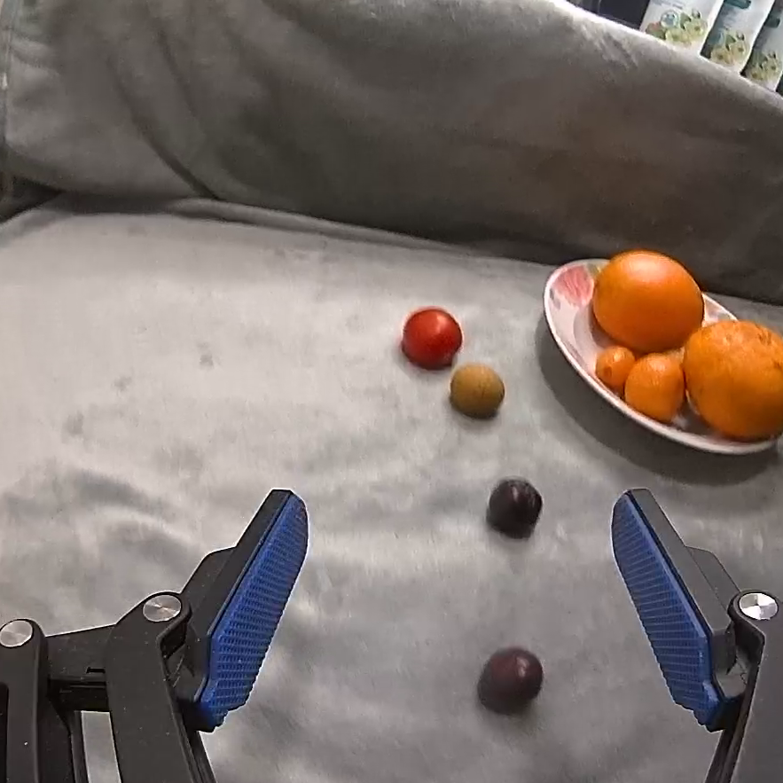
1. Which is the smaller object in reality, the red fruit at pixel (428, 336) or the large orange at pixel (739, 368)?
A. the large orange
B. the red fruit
B
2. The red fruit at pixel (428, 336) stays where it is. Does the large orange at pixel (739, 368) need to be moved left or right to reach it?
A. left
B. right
A
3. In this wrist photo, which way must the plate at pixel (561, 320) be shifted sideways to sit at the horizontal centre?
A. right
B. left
B
